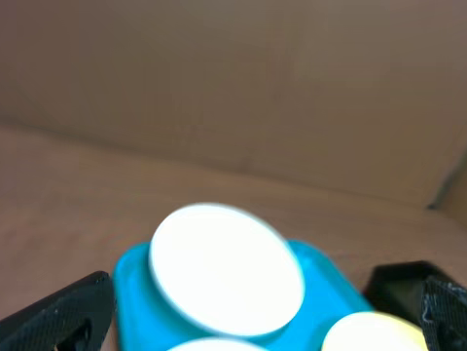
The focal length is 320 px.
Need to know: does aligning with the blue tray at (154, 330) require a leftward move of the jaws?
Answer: Yes.
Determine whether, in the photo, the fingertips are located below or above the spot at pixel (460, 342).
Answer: Above.
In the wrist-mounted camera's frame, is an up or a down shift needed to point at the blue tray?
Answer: down
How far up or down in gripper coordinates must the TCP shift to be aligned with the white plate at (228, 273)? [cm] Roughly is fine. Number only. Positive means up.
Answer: -20
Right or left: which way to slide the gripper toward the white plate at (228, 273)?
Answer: left
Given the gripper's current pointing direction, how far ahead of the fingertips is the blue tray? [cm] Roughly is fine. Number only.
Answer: 12
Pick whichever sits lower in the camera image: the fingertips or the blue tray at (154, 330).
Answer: The blue tray at (154, 330).
